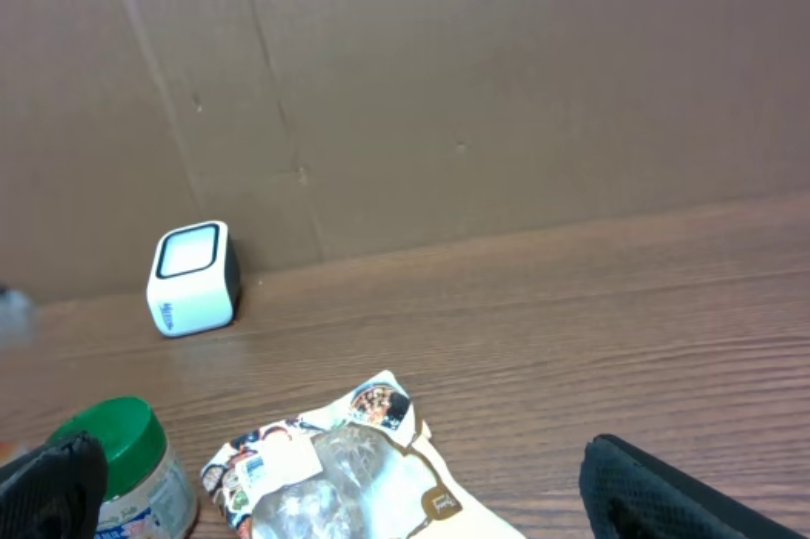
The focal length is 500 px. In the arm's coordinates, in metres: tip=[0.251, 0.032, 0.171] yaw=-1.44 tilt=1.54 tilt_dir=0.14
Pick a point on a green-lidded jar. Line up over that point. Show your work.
Green-lidded jar: pixel (146, 516)
Spot straight below the gripper: below the image
Gap right in the image ≈ -0.151 m
Gap up in the image ≈ 0.122 m
Image right, in the arm's axes = (cos(yaw), sin(yaw)) = (cos(-1.44), sin(-1.44)) = (0.130, -0.991)
Image up, in the arm's axes = (-sin(yaw), cos(yaw)) = (0.991, 0.130)
Move = gap right * image right + gap up * image up = -0.151 * (0.130, -0.991) + 0.122 * (0.991, 0.130) = (0.101, 0.166) m
New position = tip + move = (0.251, 0.032) + (0.101, 0.166) = (0.352, 0.198) m
Length of the move = sqrt(0.101^2 + 0.166^2) = 0.194 m
Lined up before moving (within 0.02 m)? 0.194 >= 0.02, so no
